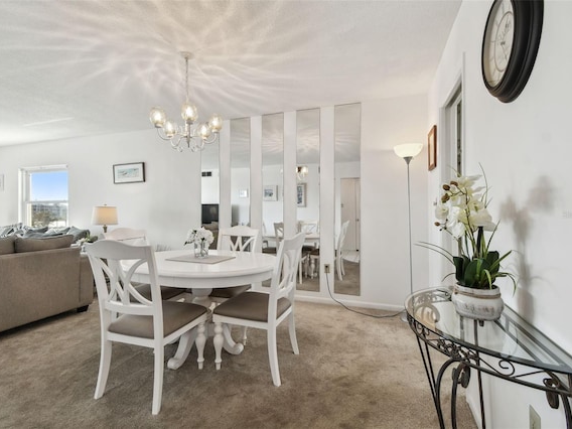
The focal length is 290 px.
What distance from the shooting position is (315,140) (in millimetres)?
3605

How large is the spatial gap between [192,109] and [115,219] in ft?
9.20

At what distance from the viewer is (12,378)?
1.83m

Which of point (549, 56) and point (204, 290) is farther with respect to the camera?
point (204, 290)

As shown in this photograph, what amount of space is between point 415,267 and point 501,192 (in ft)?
7.00

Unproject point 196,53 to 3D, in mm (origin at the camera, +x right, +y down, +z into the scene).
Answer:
(-695, -1248, 2260)

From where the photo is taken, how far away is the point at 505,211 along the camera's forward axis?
1228 mm

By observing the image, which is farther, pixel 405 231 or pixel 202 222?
pixel 202 222

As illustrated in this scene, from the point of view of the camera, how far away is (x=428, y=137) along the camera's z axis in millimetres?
2998

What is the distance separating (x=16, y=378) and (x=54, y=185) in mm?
4659

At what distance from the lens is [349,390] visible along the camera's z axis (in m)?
1.77

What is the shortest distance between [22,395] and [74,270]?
5.19ft

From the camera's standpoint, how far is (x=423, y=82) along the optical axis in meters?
2.91

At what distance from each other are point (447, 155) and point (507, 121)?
1.35 meters

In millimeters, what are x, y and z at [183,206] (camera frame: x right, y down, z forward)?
(-1523, -113, 4316)

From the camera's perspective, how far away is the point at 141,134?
4.50 metres

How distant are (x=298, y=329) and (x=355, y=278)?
108 centimetres

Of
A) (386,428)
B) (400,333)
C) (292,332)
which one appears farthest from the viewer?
(400,333)

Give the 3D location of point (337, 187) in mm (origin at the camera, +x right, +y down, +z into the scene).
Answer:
(615, -319, 3532)

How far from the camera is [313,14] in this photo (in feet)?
6.08

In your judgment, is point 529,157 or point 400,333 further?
point 400,333

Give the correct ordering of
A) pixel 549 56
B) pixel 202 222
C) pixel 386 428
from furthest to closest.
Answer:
1. pixel 202 222
2. pixel 386 428
3. pixel 549 56

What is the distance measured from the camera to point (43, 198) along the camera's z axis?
543 cm
